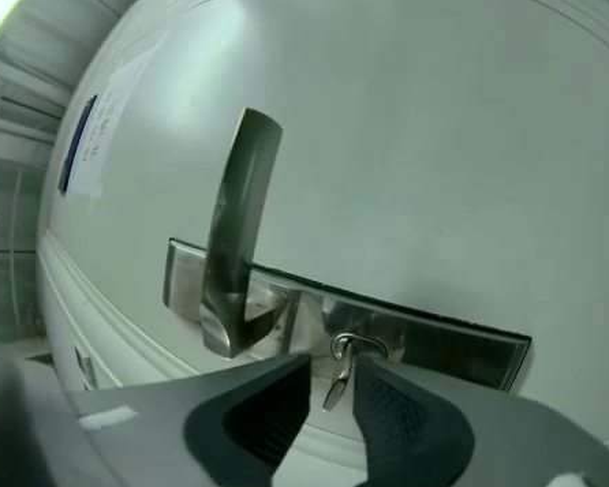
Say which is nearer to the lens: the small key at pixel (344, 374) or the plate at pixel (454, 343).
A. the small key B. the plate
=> B. the plate
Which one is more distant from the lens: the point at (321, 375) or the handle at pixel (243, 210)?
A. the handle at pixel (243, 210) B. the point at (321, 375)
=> B. the point at (321, 375)
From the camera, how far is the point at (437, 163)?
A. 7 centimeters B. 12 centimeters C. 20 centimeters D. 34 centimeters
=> B. 12 centimeters
